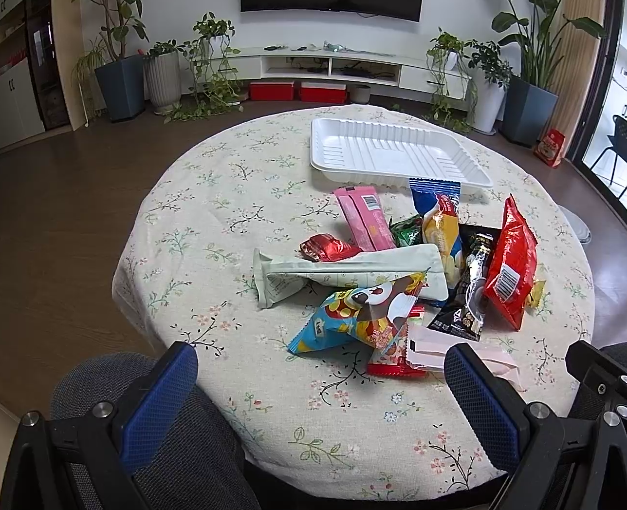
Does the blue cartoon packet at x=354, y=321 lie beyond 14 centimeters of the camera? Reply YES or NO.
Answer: YES
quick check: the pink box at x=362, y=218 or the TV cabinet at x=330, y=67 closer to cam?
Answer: pink box
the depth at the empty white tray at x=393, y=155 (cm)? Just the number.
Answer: 48.4
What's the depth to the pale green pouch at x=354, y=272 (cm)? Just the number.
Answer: 24.7
